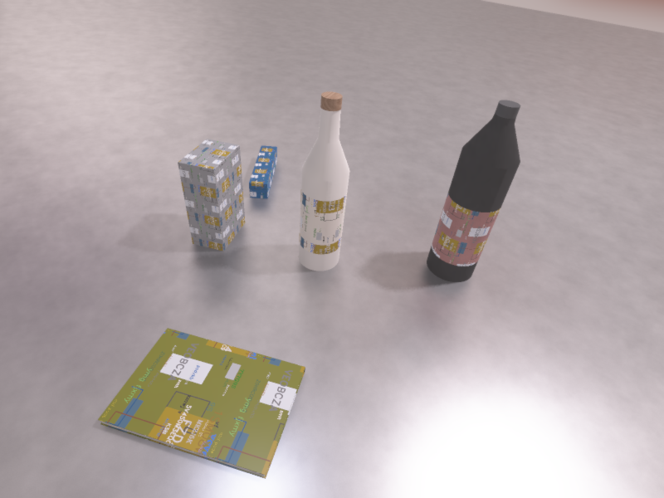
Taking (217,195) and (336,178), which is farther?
(217,195)

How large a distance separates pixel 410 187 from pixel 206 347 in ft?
2.06

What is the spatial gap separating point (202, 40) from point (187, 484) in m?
2.00

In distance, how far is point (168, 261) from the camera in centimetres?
69.8

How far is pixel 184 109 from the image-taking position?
48.29 inches

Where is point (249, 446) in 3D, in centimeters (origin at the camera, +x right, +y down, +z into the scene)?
(-9.6, 22.9, 45.6)

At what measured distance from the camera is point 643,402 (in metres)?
0.56

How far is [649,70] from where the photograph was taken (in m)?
2.20

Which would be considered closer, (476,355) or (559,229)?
(476,355)

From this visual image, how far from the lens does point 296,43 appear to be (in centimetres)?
200.3

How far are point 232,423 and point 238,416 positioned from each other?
1.1cm

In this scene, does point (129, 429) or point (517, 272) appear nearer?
point (129, 429)

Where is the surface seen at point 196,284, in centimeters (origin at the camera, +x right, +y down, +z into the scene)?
(-22.9, 5.9, 66.2)

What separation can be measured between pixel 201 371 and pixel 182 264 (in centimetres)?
23.7

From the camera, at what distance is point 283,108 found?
130.6 cm

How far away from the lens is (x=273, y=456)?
460 millimetres

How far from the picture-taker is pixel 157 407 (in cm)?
48.2
